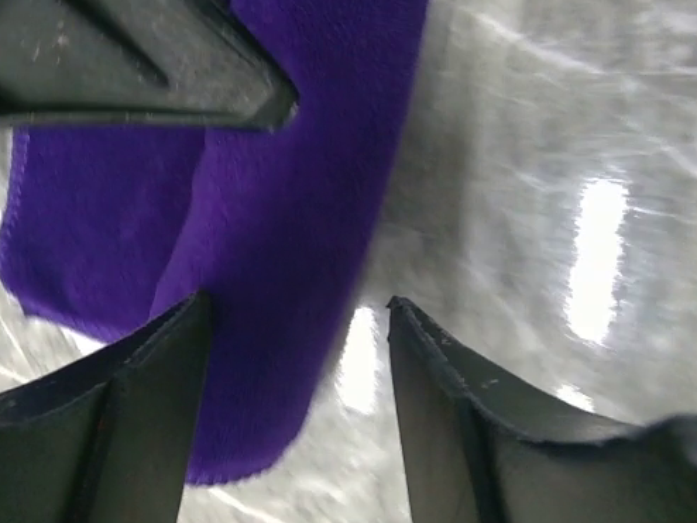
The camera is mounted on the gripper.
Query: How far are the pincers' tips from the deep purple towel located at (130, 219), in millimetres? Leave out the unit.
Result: 89
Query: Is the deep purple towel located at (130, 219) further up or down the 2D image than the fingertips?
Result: up
